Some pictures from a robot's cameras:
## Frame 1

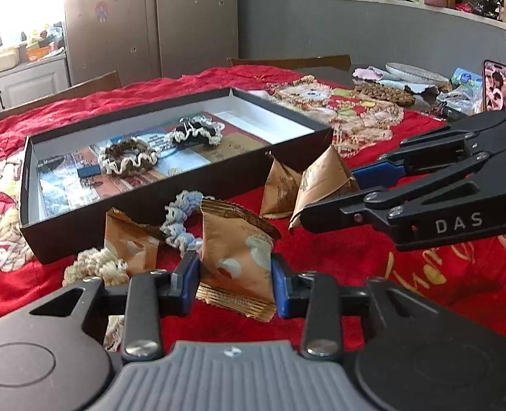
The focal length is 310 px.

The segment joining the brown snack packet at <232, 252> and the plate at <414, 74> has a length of 898 millimeters.
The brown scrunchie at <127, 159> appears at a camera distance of 297 millimeters.
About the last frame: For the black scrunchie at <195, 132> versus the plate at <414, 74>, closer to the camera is the black scrunchie.
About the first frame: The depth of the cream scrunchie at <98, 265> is 174 millimeters.
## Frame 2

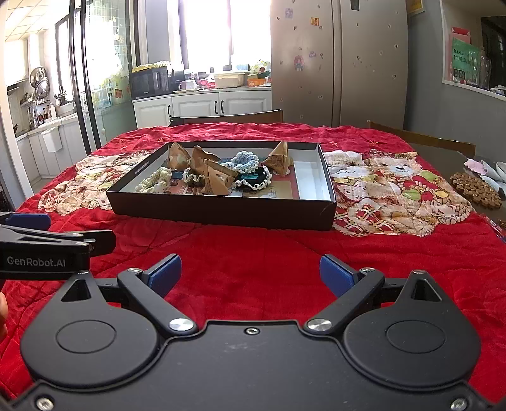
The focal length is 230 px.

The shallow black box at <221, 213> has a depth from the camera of 285 millimeters.
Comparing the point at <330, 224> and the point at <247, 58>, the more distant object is the point at <247, 58>.
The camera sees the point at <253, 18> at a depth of 1782 millimeters.
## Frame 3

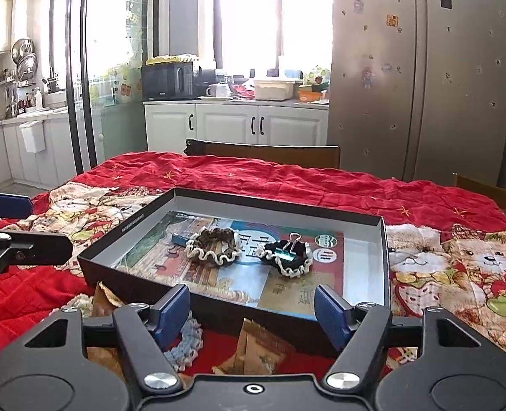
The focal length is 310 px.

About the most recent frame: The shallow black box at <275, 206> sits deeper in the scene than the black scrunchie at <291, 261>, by 97 millimeters.
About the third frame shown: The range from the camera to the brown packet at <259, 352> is 211 millimeters.
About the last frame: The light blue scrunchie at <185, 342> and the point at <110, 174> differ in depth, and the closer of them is the light blue scrunchie at <185, 342>.
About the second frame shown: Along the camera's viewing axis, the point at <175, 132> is 687 millimeters out.
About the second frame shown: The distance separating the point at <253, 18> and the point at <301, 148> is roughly 2107 millimeters.
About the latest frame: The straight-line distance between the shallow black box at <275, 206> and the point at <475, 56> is 1339 millimeters.
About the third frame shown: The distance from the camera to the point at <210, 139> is 2070 millimeters.
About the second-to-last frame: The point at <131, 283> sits 75 millimeters from the camera.
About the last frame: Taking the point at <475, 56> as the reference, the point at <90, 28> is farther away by 582 millimeters.
